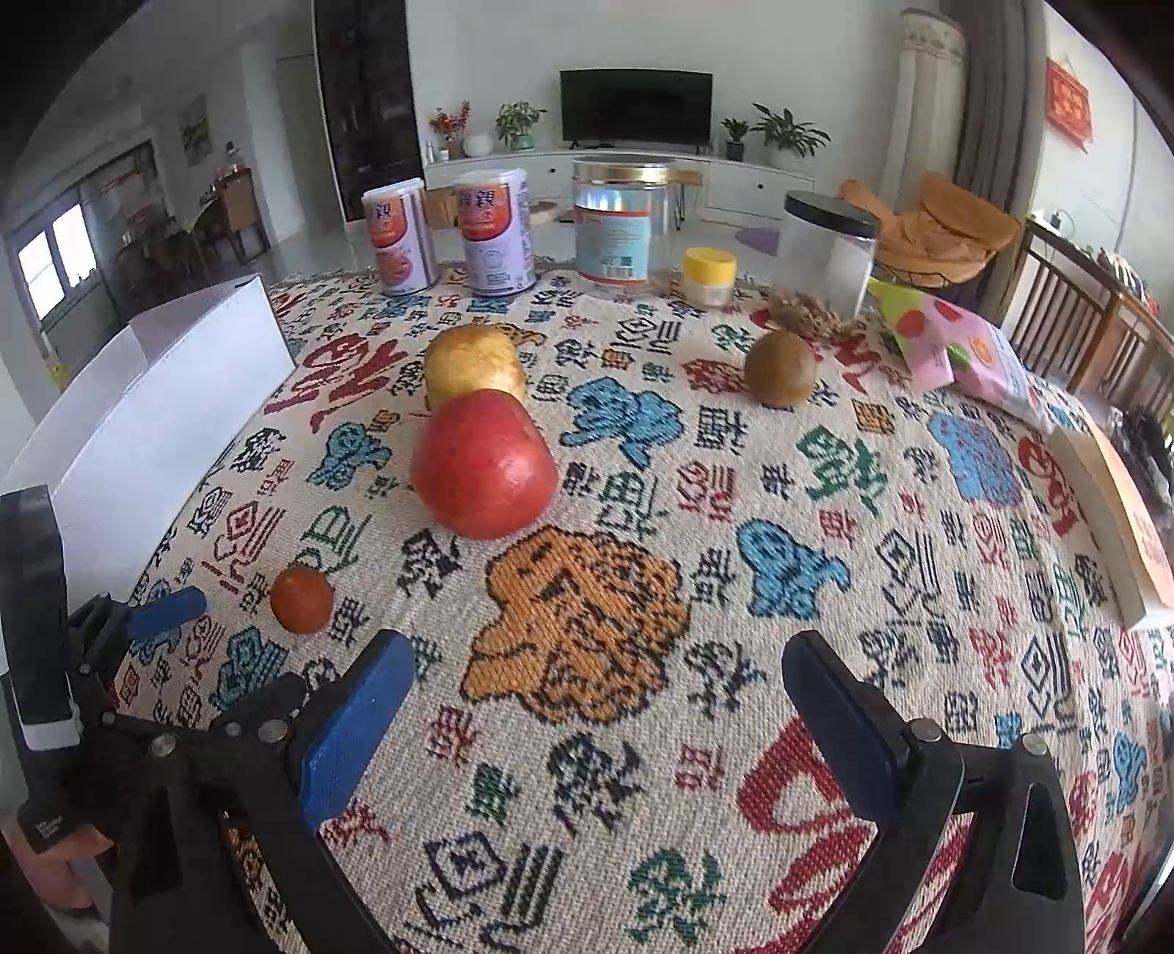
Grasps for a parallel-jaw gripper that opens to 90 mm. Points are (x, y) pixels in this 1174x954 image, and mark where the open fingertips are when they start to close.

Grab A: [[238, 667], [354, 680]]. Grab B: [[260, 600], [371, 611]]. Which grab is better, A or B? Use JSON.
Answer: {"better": "B", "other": "misses"}

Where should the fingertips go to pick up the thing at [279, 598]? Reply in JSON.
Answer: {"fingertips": [[277, 650], [344, 567]]}

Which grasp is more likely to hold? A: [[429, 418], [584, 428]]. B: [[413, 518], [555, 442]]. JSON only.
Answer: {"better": "B", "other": "slips"}

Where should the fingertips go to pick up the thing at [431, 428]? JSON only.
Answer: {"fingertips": [[403, 517], [547, 429]]}

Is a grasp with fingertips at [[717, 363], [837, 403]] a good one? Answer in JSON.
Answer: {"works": true}

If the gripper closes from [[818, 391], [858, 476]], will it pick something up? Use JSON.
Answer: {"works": false, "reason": "finger_hits_object"}

